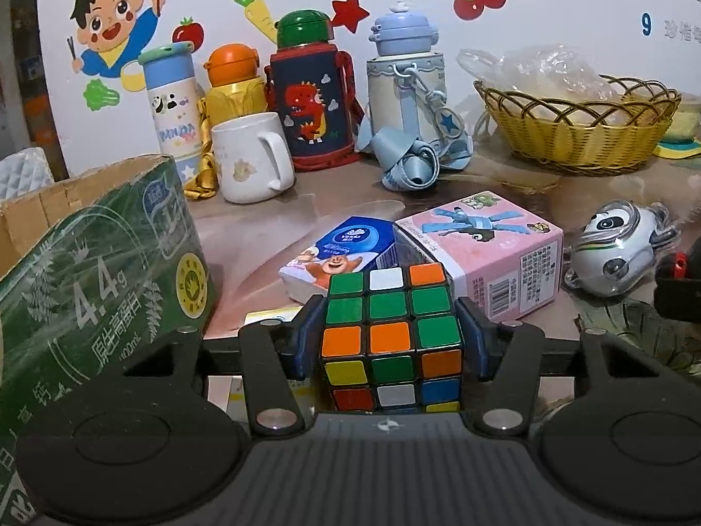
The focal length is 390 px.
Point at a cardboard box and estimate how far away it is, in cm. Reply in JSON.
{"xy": [498, 252], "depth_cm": 17.5}
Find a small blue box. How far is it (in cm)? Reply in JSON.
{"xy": [360, 243], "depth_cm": 23.3}
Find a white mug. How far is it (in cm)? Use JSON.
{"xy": [256, 170], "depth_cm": 38.0}
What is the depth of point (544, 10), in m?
0.48
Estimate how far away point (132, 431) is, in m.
0.05
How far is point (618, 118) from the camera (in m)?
0.32
